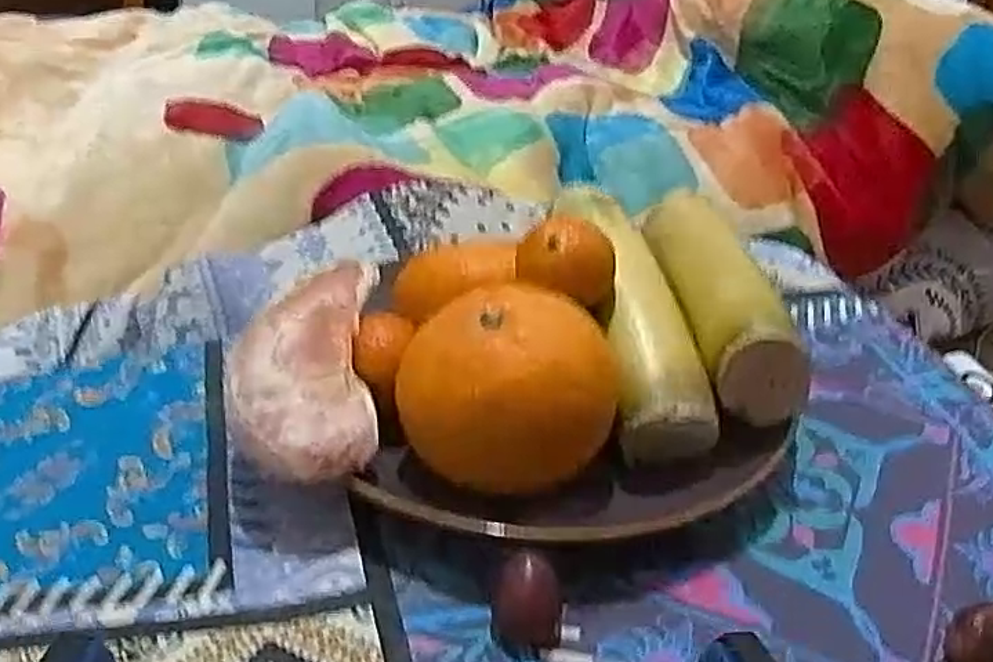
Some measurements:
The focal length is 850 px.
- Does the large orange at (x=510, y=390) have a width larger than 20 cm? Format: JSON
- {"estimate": false}
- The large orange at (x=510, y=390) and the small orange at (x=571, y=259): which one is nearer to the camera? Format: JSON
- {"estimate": "large orange"}
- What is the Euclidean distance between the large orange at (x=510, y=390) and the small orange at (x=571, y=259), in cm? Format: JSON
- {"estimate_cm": 6.1}
